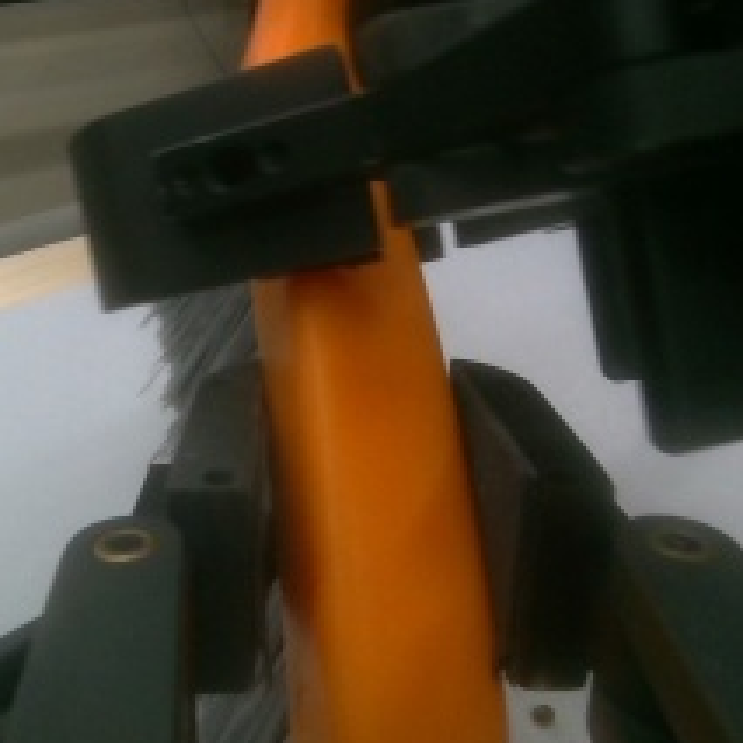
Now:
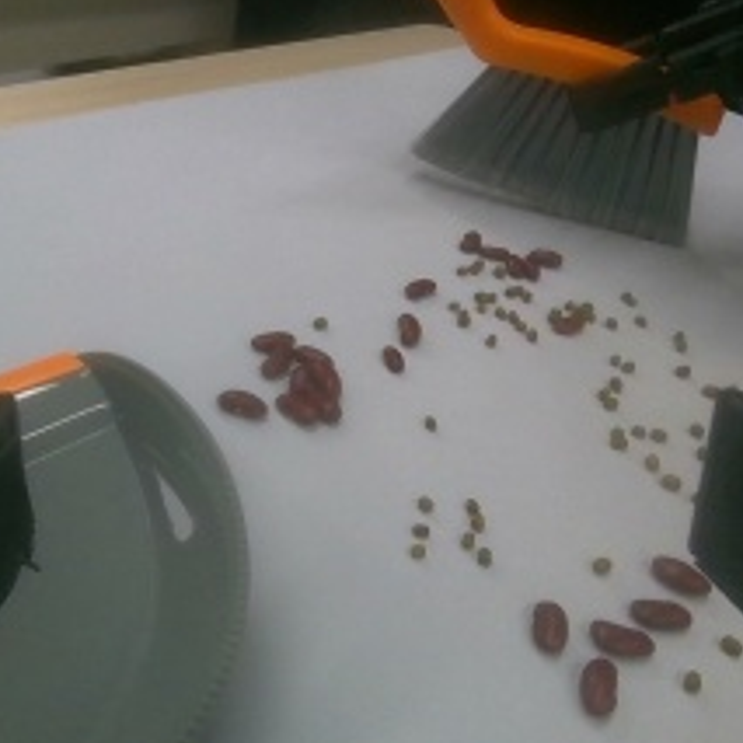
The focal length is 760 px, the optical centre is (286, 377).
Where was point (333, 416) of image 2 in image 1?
out of view
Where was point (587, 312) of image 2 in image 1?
hidden
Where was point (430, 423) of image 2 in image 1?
out of view
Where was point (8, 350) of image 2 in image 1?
out of view
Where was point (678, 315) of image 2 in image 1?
hidden
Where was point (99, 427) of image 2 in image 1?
out of view
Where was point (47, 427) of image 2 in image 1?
out of view
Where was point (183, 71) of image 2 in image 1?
[72, 254]
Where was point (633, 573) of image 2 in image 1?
out of view
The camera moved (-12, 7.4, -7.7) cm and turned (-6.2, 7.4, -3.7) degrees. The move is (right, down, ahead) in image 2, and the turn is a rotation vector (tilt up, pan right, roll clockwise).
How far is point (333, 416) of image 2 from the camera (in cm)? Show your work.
Same point in image 1: out of view, so can't triangulate
Depth: about 25.2 cm
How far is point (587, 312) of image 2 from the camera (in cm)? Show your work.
Same point in image 1: hidden, so can't triangulate
Depth: about 32.2 cm
